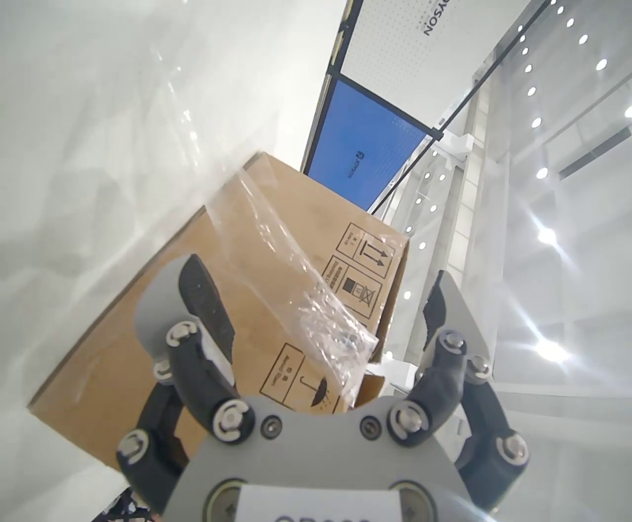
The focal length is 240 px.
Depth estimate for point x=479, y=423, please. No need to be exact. It's 3 in away.
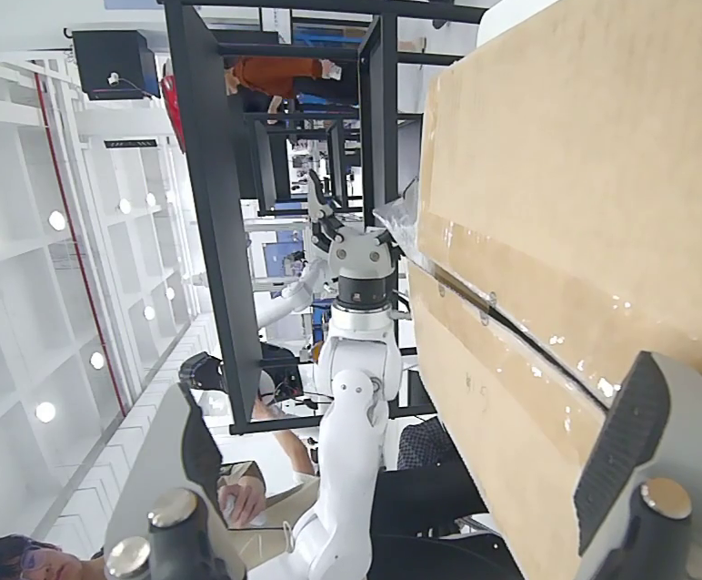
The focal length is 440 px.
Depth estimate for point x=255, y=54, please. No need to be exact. It's 42 in away.
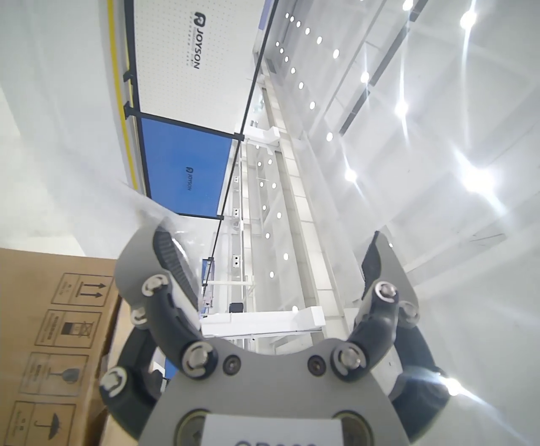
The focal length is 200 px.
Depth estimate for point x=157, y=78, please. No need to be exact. It's 68 in away.
